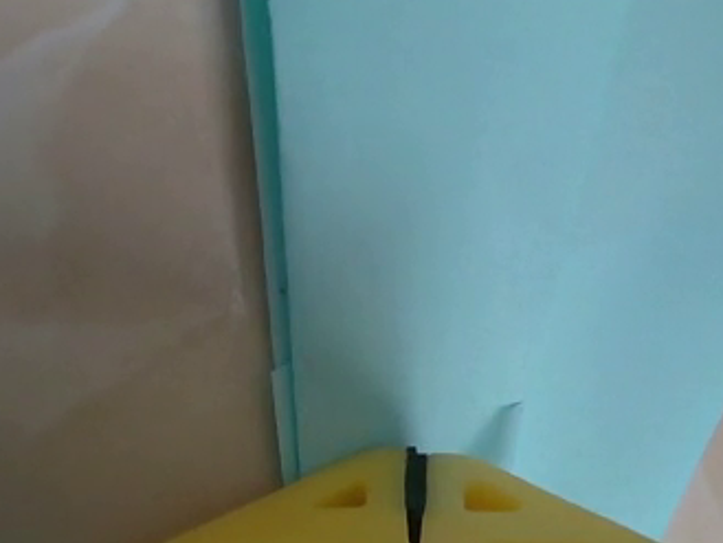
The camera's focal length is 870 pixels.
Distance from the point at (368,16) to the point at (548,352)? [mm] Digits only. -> 47
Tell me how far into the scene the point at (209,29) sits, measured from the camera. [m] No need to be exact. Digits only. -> 0.07
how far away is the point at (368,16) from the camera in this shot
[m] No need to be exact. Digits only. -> 0.08
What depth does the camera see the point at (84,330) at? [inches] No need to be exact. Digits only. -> 3
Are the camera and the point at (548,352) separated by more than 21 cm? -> No
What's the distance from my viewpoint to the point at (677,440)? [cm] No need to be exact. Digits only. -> 13
